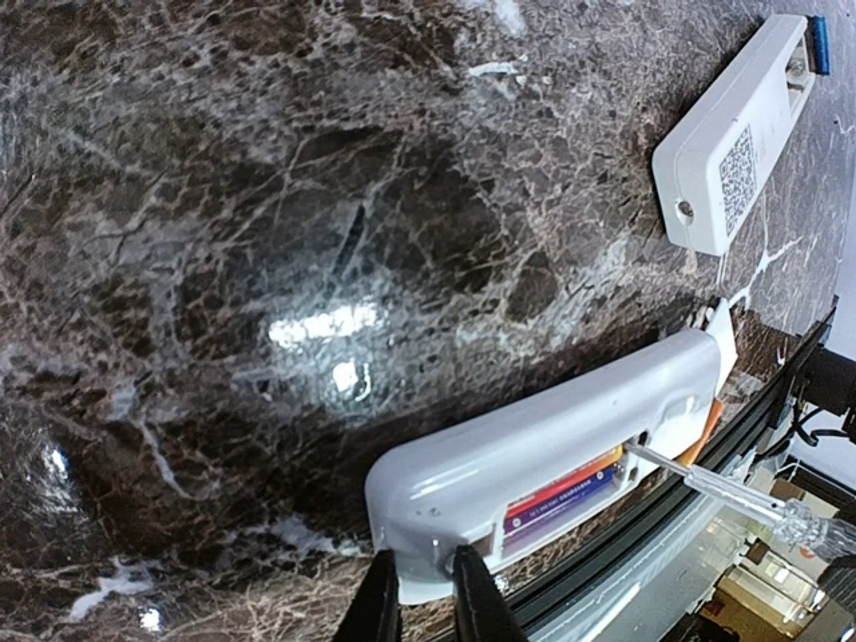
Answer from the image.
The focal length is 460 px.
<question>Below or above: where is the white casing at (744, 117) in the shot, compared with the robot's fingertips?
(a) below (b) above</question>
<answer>b</answer>
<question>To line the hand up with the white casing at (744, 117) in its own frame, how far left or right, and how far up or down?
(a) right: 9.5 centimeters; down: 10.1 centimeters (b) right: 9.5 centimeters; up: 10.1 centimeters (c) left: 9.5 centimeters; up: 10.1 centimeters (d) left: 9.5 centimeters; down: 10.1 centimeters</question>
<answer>b</answer>
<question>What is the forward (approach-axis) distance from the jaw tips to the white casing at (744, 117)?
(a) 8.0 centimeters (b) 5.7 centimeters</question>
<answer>b</answer>
